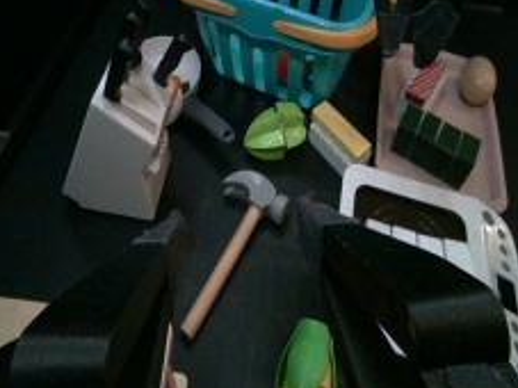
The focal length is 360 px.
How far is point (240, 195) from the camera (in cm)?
37.7
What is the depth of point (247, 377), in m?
0.298
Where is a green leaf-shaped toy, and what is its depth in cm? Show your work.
Pixel: (277, 131)
Edge pixels: (250, 151), (302, 112)
Apparent span = √((302 - 250)² + (151 - 112)²) = 65 px
Actual span ≈ 6.8 cm
Distance from the camera = focal length · actual span / apparent span = 360 · 6.8 / 65 = 37.7 cm
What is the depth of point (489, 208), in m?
0.376
